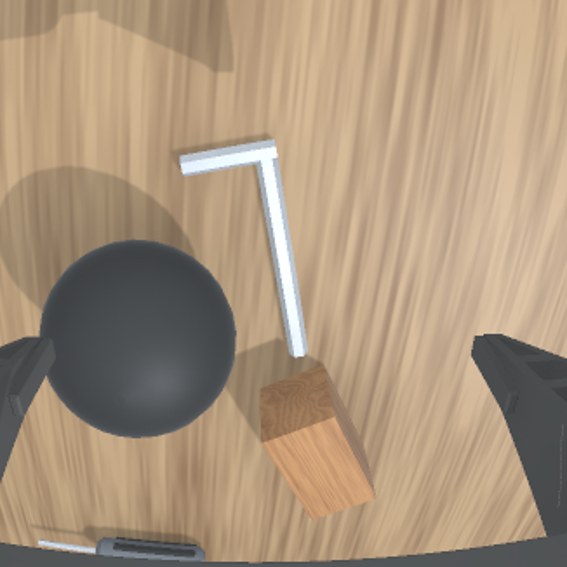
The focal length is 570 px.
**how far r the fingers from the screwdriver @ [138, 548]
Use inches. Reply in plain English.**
The gap from the gripper tips to the screwdriver @ [138, 548] is around 8.5 inches.

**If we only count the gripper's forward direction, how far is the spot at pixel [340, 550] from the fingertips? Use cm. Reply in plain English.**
Moving straight along its axis, the tool tip reaches the level of the spot at pixel [340, 550] after 10.2 centimetres.

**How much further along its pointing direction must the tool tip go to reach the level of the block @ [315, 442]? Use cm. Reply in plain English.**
Along the gripper's pointing direction, the block @ [315, 442] lies ahead of the fingertips by 6.6 centimetres.

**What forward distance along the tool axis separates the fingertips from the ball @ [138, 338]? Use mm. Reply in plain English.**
Along where the gripper points, the separation between its tips and the ball @ [138, 338] is 37 millimetres.

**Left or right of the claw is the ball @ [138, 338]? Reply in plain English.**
The ball @ [138, 338] lies to the gripper's left.

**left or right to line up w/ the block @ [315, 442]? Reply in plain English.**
In the photo, the block @ [315, 442] is found to the right of the gripper.

